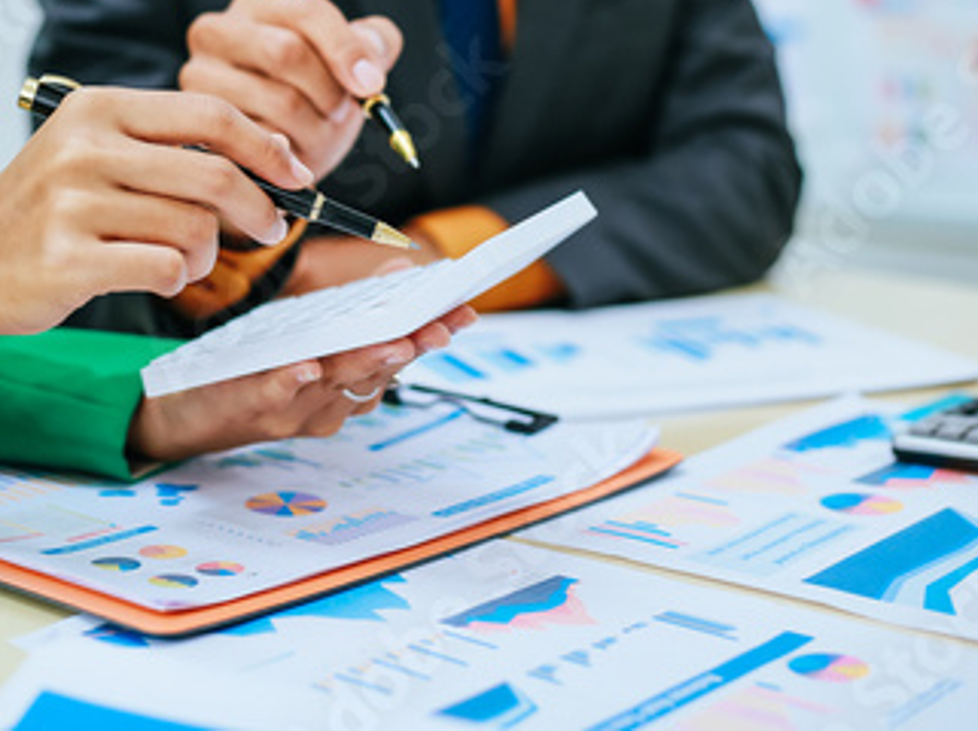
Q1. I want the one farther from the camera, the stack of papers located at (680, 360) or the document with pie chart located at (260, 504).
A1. the stack of papers

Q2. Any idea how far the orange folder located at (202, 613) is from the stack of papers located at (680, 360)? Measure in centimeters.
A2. 36.8 centimetres

